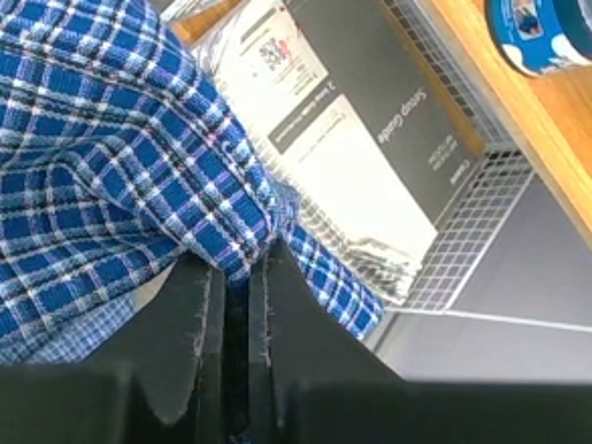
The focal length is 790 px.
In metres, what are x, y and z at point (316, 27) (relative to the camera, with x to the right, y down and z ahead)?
(0.016, -0.155, 0.618)

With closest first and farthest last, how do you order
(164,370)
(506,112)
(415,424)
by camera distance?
(415,424), (164,370), (506,112)

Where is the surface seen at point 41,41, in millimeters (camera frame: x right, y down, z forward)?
(-38, -27, 114)

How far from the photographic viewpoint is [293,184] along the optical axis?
0.593 m

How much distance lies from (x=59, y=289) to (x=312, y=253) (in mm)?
43

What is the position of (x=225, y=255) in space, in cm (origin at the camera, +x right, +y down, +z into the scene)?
(-1.1, 0.5, 12.5)

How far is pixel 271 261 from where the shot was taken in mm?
123

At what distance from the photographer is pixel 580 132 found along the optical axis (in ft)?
1.434

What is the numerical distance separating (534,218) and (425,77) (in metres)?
0.154

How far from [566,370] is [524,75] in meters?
0.230

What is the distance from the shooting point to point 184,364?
8.5 centimetres

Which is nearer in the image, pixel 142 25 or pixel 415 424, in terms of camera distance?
pixel 415 424

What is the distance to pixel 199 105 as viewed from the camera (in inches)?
4.91

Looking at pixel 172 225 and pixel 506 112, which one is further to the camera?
pixel 506 112

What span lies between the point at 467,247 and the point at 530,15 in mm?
304

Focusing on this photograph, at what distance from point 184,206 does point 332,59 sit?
20.46 inches

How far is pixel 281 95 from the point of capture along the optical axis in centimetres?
59.4

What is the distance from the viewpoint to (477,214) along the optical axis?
2.224 ft

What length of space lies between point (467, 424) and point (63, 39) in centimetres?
9.7

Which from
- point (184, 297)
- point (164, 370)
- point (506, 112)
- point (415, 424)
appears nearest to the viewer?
point (415, 424)

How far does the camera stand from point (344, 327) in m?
0.097

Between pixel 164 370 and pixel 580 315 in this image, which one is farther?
pixel 580 315

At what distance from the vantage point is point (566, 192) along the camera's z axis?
428 mm
